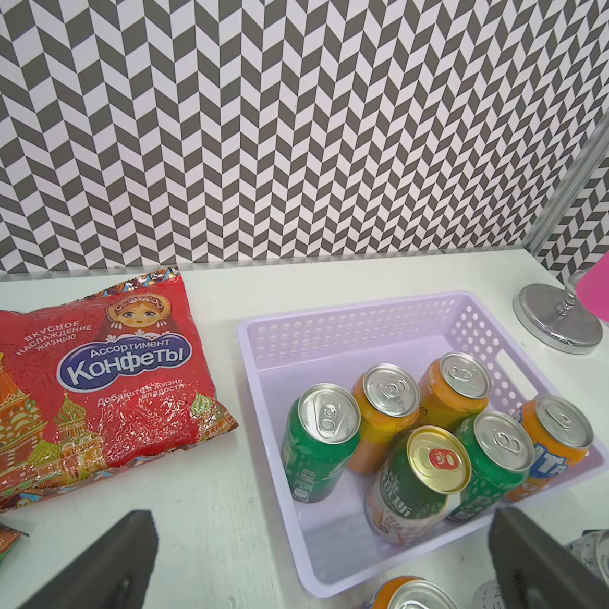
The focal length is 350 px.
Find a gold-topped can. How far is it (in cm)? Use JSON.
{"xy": [425, 477], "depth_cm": 28.4}
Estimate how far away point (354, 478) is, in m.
0.383
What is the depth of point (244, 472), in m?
0.367
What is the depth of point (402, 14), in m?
0.442
